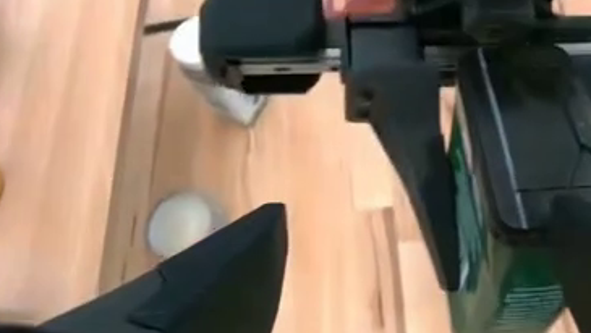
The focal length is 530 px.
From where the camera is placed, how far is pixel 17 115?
1.227ft

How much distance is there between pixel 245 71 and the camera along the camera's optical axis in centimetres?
17.9

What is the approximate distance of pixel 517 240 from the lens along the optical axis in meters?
0.108

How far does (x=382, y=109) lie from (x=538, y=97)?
52mm

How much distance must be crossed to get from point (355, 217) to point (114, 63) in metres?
0.215

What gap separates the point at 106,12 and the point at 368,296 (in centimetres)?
28.7

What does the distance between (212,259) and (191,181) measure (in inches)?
16.45

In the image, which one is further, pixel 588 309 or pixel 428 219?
pixel 428 219

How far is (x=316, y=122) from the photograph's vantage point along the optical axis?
483mm

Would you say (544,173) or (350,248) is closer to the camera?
(544,173)

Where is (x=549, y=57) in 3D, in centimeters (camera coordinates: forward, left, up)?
(13.2, -6.8, 2.9)

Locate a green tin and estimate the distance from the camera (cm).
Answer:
(510, 270), 11.6 cm

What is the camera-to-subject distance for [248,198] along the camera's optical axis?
47.1 centimetres

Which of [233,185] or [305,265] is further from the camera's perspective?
[233,185]

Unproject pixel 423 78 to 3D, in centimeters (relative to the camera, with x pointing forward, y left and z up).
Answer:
(15.8, -4.0, 2.7)

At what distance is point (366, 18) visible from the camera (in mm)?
167

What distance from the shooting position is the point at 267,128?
1.619 feet

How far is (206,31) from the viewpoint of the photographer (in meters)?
0.162
